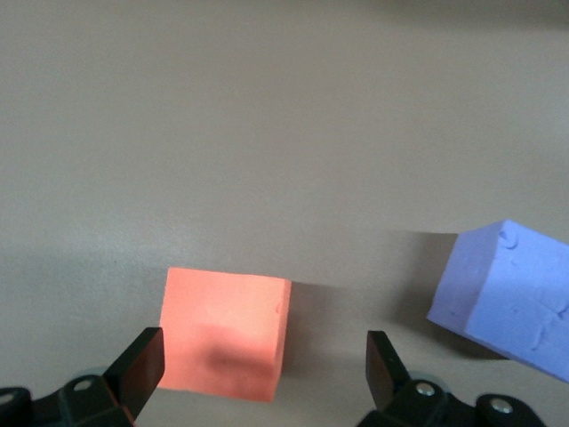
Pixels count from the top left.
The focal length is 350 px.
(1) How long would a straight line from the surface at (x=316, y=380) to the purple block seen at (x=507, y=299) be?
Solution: 12.3 centimeters
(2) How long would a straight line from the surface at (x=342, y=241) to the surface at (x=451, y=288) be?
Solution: 7.2 centimeters
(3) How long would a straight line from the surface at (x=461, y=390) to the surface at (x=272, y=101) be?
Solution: 23.3 centimeters
